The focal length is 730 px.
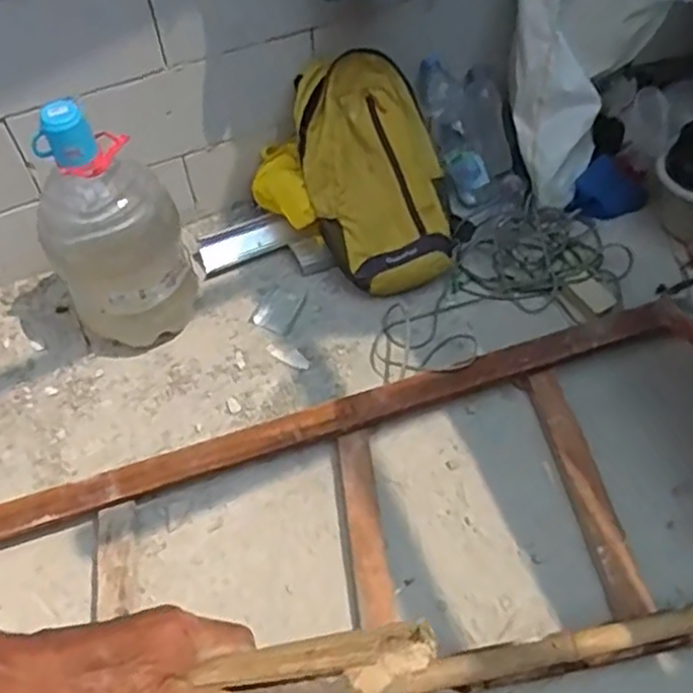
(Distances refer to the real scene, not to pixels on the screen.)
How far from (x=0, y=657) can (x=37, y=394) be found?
3.923ft

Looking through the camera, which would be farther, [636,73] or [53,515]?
[636,73]

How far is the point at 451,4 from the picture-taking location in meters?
1.540

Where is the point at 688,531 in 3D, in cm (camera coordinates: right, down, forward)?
(60.8, 32.9, 130.4)

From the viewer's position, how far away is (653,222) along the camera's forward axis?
1703 mm

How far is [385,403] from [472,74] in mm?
831

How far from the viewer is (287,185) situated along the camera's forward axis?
5.058ft

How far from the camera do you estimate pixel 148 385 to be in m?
1.468

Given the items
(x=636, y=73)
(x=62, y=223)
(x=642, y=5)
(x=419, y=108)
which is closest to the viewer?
(x=62, y=223)

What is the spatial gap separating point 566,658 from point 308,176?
100.3 cm

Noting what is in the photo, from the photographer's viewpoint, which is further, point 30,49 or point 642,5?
point 642,5

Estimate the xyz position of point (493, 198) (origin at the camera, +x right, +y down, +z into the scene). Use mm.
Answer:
(347, -349, 1724)

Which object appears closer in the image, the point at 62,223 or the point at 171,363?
the point at 62,223

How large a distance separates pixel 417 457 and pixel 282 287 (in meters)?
0.487

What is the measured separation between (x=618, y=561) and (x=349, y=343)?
0.651m

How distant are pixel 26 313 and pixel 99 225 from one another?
466 mm

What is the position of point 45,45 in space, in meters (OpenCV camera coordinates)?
(-0.509, -0.509, 1.237)

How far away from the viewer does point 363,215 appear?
4.944 ft

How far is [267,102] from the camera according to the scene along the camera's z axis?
5.036 feet

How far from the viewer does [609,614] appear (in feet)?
3.856

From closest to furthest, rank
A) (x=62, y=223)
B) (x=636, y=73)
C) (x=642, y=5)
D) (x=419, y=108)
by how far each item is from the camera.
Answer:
1. (x=62, y=223)
2. (x=642, y=5)
3. (x=419, y=108)
4. (x=636, y=73)

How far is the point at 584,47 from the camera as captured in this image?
5.014ft

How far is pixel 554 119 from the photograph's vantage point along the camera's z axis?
5.168 feet
